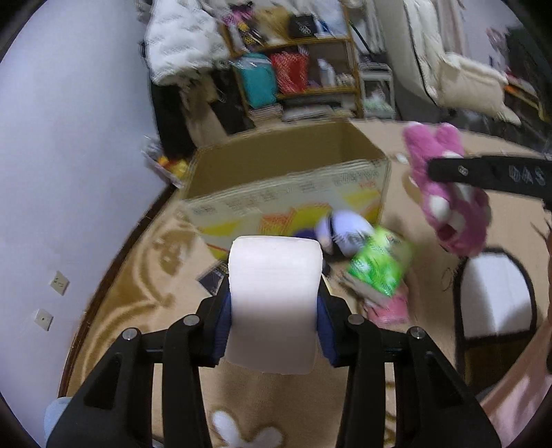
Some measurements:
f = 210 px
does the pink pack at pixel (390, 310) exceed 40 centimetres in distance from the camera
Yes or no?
no

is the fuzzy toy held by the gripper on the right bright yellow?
no, it's pink

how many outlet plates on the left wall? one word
two

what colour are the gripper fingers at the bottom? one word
black

